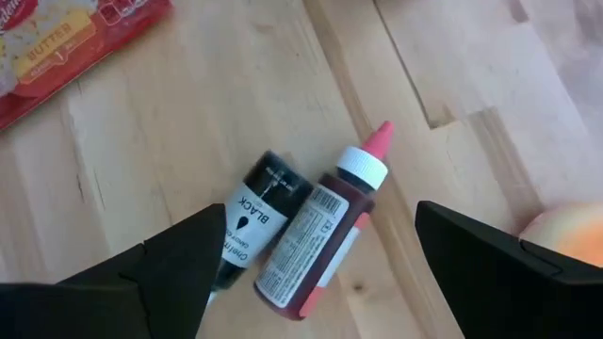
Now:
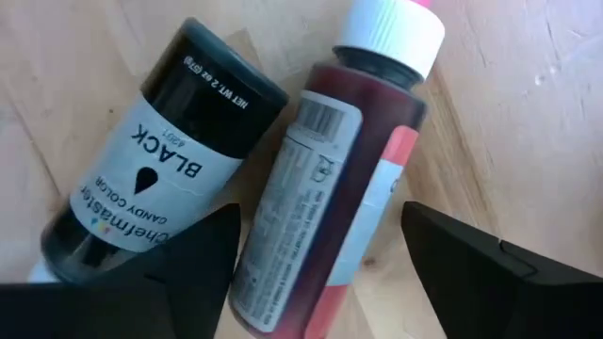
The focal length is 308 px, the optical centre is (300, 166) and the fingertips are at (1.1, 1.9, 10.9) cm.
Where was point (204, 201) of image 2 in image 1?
[268, 237]
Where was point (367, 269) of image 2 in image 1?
[357, 292]
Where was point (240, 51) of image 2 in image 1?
[286, 162]
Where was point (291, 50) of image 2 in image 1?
[312, 163]
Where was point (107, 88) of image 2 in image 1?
[211, 177]
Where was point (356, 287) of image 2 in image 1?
[349, 301]
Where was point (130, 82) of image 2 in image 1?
[223, 173]
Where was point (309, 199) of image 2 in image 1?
[317, 240]
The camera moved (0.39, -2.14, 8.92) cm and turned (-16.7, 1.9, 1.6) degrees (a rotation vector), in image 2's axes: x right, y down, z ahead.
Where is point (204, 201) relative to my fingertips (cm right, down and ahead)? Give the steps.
Same point in image 1: (268, 237)
Lens distortion: small
Corrected for the turn = (268, 237) rotated by (16.7, -1.9, -1.6) degrees = (259, 147)
Disparity in x = 259 - 204 = 55 px
Pixels from centre = 259 - 300 = -41 px
Depth = (focal length × move right - pixels from centre × move ahead) / disparity = (308 × 0.39 - (-41) × 8.92) / 55 = (120.12 - (-365.72)) / 55 = 485.84 / 55 = 8.8 cm
Right of the camera = (x - centre x) × depth / focal length = (204 - 300) × 8.8 / 308 = -2.7 cm
Down from the camera = (y - centre y) × depth / focal length = (201 - 166) × 8.8 / 308 = 1.0 cm
Offset = (right, down, depth) - fingertips = (-2.7, 1.0, 8.8) - (1.1, 1.9, 10.9) = (-3.8, -0.9, -2.1) cm
Between the fingers? maybe
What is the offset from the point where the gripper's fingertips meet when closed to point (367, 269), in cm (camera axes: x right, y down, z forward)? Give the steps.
Same point in image 1: (357, 292)
Lens distortion: small
Corrected for the turn = (357, 292) rotated by (16.7, -1.9, -1.6) degrees = (345, 194)
Disparity in y = 194 - 269 = -75 px
Pixels from centre = 194 - 166 = 28 px
Depth = (focal length × move down - pixels from centre × move ahead) / disparity = (308 × (-2.14) - 28 × 8.92) / (-75) = (-659.12 - 249.76) / (-75) = -908.88 / (-75) = 12.1 cm
Right of the camera = (x - centre x) × depth / focal length = (367 - 300) × 12.1 / 308 = 2.6 cm
Down from the camera = (y - centre y) × depth / focal length = (269 - 166) × 12.1 / 308 = 4.0 cm
Offset = (right, down, depth) - fingertips = (2.6, 4.0, 12.1) - (1.1, 1.9, 10.9) = (1.5, 2.1, 1.2) cm
Between the fingers? no
